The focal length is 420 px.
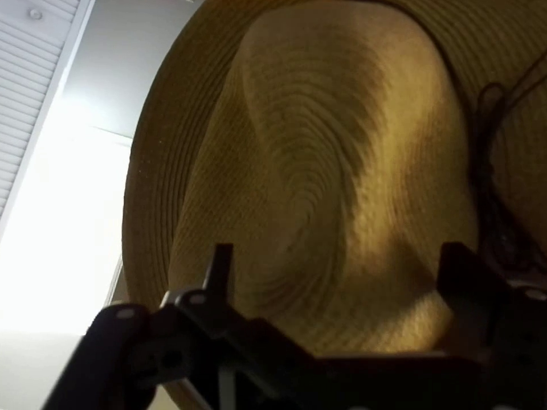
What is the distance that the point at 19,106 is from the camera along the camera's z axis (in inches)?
62.73

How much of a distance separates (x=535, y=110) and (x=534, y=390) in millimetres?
134

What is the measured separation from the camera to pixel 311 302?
5.94 inches

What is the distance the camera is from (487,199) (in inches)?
7.02

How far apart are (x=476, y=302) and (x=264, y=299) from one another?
0.07 meters

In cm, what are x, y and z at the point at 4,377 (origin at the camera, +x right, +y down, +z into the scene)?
(-113.8, 73.3, 173.4)

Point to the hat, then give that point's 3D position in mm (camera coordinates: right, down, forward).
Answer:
(315, 142), at (16, -24, 158)

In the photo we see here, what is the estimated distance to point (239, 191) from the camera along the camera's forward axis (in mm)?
184

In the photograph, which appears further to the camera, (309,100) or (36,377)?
(36,377)

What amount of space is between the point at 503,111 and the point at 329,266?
0.331 feet

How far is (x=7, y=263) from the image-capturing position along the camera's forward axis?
70.31 inches

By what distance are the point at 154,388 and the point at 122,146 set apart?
212.4cm

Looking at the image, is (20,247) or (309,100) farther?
(20,247)

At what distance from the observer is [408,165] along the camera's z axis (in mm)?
165

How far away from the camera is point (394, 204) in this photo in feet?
0.53

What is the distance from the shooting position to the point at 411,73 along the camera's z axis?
165mm

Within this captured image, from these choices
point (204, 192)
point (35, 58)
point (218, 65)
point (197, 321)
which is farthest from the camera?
point (35, 58)

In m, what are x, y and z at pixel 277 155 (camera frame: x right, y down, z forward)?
(0.002, -0.020, 0.167)
